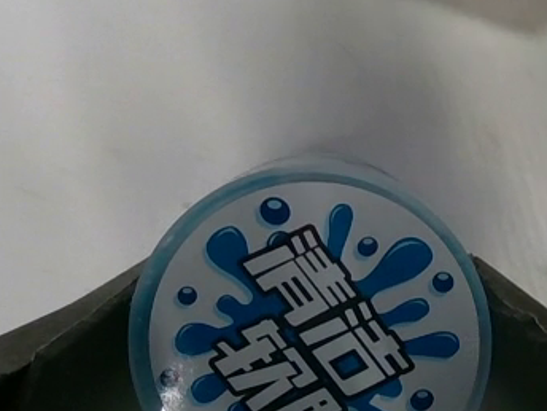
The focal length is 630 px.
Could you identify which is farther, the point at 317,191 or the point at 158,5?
the point at 158,5

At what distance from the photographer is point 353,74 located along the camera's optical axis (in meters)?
0.19

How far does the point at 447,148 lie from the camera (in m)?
0.19

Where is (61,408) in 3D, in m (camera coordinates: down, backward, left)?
(0.027, -0.087, 0.028)

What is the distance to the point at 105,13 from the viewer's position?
0.680 feet

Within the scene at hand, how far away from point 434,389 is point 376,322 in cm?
1.5

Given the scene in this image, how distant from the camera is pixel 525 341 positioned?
88 mm

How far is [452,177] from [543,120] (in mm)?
32

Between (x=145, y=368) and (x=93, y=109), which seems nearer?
(x=145, y=368)

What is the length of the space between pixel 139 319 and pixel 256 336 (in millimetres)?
20

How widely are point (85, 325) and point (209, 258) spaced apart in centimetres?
2.1

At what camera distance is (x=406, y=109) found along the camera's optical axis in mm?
190

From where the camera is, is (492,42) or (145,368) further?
(492,42)

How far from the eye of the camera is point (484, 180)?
7.36 inches

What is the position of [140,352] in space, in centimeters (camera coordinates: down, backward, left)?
(2.4, -10.6, 2.2)

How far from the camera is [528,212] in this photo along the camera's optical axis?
18.5 cm

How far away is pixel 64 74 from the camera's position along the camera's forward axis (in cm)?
21.2

